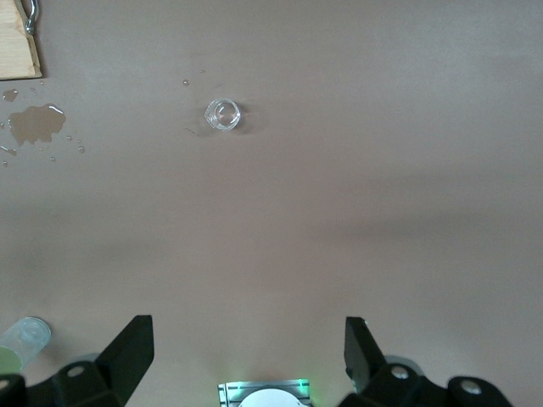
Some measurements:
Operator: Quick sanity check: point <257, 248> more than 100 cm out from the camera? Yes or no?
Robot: No
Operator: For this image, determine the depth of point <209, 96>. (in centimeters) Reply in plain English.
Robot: Relative to the camera, point <209, 96> sits at a depth of 53.7 cm.
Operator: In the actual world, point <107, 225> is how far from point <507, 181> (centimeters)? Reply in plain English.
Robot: Point <507, 181> lies at a distance from point <107, 225> of about 73.0 cm.
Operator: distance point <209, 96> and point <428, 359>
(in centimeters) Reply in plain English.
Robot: The estimated distance from point <428, 359> to point <209, 96> is 68.6 cm.
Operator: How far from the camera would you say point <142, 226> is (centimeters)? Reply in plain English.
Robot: The camera is separated from point <142, 226> by 60.0 cm.
